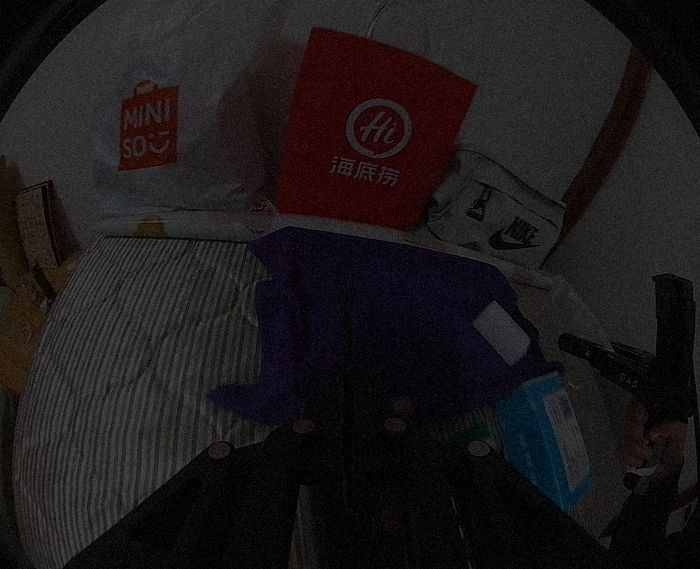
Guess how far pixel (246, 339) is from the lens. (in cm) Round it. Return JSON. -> {"estimate_cm": 24}
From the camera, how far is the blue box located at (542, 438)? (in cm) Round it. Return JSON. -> {"estimate_cm": 18}
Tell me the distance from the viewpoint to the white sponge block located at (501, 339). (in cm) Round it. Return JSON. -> {"estimate_cm": 30}
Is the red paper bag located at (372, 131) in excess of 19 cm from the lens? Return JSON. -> {"estimate": true}
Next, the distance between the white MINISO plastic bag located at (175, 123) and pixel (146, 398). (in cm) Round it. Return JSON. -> {"estimate_cm": 26}
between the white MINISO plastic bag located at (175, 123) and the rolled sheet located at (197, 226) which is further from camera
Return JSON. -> {"estimate": "rolled sheet"}
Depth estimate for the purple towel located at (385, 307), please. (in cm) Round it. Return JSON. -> {"estimate_cm": 31}
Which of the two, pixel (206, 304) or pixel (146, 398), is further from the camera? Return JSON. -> {"estimate": "pixel (206, 304)"}
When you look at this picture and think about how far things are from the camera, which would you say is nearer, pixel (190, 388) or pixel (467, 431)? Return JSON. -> {"estimate": "pixel (190, 388)"}
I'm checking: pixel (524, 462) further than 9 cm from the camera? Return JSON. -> {"estimate": true}
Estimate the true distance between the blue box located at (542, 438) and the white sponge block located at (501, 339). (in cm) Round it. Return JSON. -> {"estimate_cm": 14}
